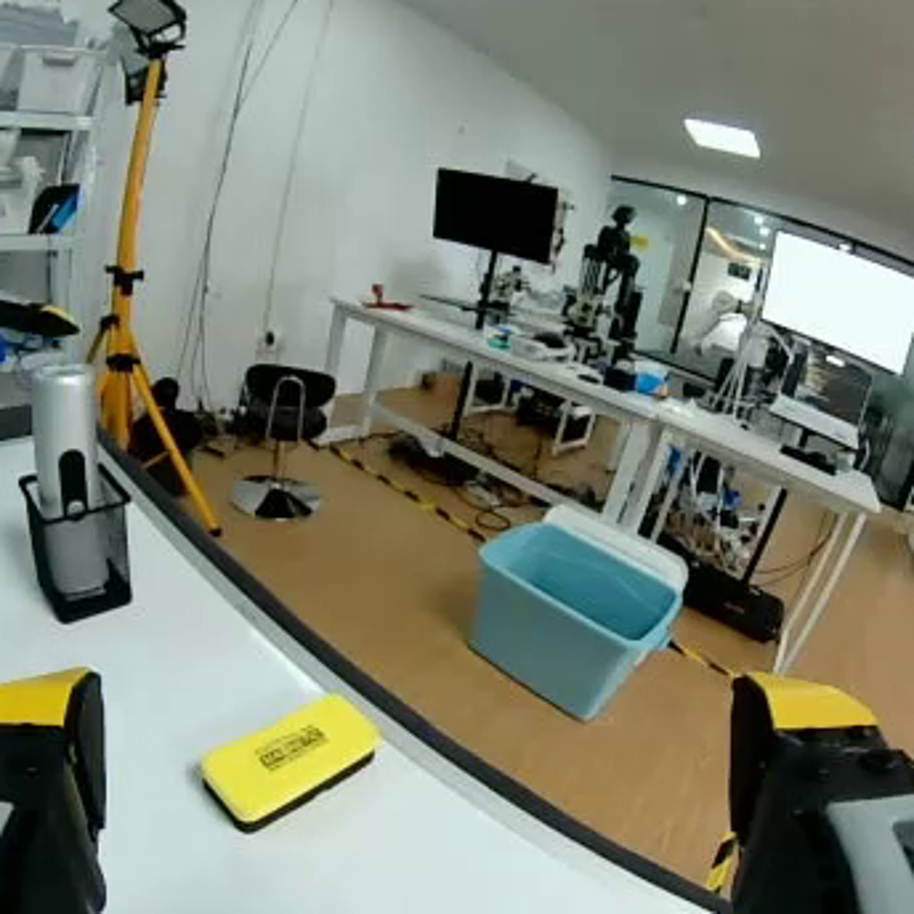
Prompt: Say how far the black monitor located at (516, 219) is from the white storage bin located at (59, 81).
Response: 1.923 m

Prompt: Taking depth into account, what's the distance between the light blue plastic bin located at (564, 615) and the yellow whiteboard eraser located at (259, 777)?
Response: 1.170 m

